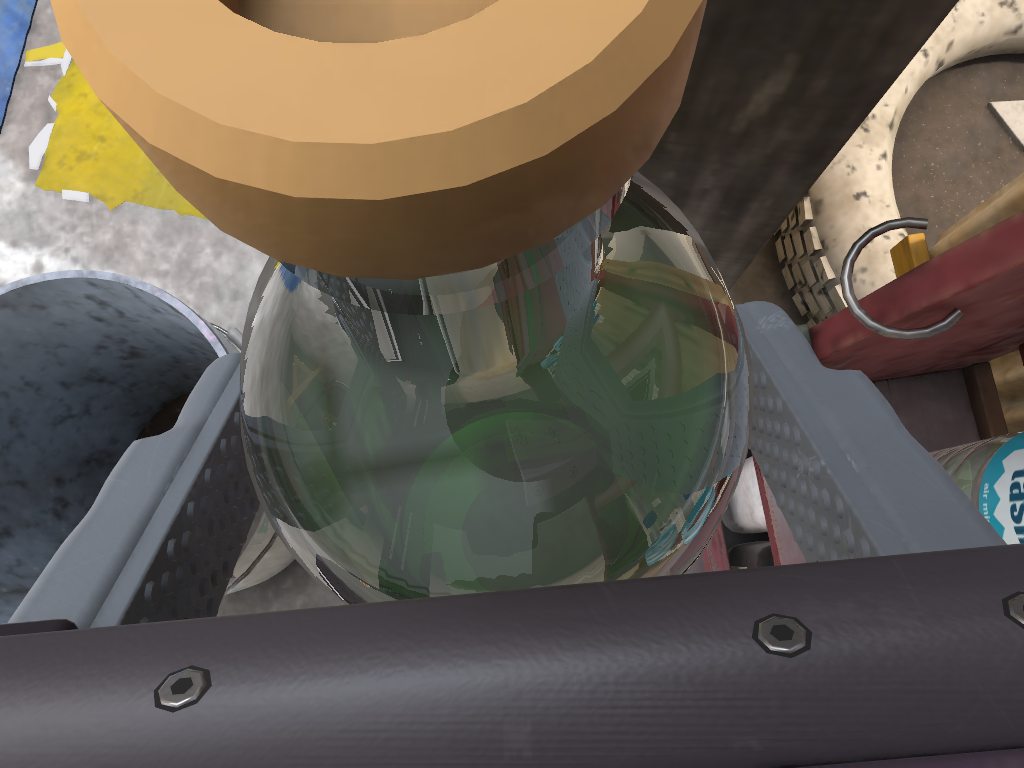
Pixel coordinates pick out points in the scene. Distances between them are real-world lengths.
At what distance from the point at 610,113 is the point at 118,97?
0.087 ft

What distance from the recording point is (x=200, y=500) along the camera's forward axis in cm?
12.4

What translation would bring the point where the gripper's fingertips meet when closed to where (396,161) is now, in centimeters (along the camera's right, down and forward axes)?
(-0.3, -0.9, -12.2)

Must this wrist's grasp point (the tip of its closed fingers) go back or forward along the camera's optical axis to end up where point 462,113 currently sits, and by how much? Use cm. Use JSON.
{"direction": "back", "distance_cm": 12.2}

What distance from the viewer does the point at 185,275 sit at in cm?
106.8

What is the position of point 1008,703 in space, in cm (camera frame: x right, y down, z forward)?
(3.7, 2.4, 6.2)

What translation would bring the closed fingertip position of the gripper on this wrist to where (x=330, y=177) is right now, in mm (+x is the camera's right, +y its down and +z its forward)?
(-7, -8, -121)

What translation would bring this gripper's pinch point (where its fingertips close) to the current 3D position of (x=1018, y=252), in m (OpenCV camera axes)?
(0.201, -0.049, 0.163)

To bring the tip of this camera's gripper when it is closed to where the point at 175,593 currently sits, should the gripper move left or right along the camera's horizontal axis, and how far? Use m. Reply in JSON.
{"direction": "left", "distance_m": 0.043}

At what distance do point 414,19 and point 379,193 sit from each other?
18 millimetres

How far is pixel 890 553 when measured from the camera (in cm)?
9.5

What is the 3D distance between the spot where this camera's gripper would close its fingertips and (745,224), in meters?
0.351

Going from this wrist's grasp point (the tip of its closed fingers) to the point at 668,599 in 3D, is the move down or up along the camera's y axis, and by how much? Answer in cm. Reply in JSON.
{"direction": "down", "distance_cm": 2.1}

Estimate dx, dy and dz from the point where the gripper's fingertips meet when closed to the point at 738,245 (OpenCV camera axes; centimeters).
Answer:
(14.0, -8.2, 34.2)

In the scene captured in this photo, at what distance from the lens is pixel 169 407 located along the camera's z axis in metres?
1.026

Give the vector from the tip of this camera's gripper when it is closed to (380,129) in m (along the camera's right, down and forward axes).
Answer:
(-0.004, -0.011, -0.122)

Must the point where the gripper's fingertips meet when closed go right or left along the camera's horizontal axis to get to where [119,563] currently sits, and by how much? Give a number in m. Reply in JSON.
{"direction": "left", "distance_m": 0.047}

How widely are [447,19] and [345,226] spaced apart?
18 millimetres

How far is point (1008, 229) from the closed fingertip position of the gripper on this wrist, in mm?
266

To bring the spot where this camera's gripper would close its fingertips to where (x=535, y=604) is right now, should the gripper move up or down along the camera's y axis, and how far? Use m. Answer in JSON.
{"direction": "down", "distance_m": 0.022}
